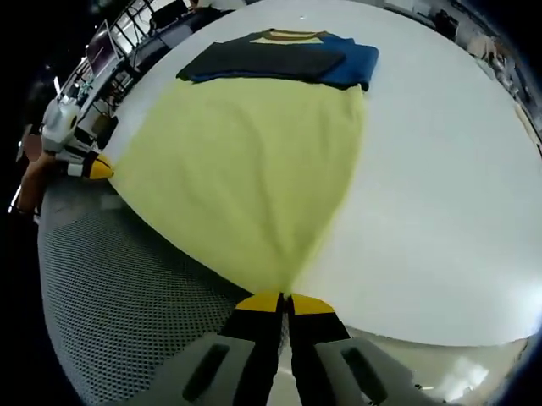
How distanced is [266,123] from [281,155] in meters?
0.045

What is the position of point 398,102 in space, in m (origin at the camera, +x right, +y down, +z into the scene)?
(0.142, -0.132, 0.151)

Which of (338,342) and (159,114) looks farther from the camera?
(159,114)

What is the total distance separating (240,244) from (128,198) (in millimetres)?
204

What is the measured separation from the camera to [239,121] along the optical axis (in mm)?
177

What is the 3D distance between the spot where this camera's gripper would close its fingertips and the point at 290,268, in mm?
13

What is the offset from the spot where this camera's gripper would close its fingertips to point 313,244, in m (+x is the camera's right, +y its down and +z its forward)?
(0.014, -0.030, 0.007)

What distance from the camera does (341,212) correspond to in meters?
0.137

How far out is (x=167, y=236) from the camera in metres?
0.163

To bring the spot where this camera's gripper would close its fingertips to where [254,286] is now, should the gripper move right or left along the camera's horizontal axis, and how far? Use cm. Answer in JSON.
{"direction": "left", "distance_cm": 3.2}

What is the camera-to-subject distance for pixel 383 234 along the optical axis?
0.128 m

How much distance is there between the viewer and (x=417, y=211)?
125 mm

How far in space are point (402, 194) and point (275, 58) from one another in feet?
0.816

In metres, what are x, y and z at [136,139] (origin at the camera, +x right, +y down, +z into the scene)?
(-0.255, -0.128, 0.220)

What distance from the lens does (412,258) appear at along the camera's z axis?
0.387ft

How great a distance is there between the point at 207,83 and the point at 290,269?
29.1cm

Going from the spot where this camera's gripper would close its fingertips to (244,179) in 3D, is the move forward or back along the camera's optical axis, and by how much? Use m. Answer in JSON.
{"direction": "forward", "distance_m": 0.031}

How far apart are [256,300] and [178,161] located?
0.177m

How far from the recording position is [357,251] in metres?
0.129

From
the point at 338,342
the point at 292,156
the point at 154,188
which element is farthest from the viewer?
the point at 154,188

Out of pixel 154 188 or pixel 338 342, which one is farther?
pixel 154 188

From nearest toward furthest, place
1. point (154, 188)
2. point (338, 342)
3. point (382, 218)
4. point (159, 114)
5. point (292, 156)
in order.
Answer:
point (338, 342)
point (382, 218)
point (292, 156)
point (154, 188)
point (159, 114)

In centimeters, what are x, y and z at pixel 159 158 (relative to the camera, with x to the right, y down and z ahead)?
(-16.2, -7.1, 19.1)

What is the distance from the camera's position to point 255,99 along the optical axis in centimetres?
18.2

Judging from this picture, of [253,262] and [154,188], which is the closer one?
[253,262]

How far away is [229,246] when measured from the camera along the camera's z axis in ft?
0.480

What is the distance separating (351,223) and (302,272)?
55 millimetres
